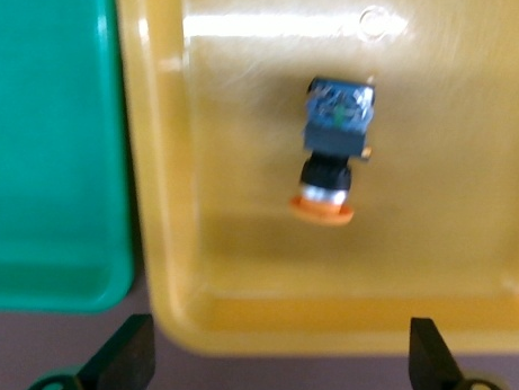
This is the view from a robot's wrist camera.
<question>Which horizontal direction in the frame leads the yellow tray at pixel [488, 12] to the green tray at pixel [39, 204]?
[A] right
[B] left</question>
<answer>B</answer>
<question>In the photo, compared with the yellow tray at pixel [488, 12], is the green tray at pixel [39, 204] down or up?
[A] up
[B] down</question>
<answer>B</answer>
